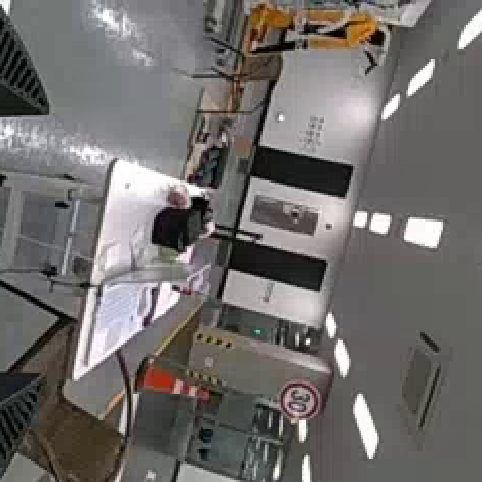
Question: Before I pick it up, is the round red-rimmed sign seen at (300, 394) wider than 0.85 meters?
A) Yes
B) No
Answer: B)

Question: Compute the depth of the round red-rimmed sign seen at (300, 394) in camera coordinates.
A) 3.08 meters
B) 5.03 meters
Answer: B)

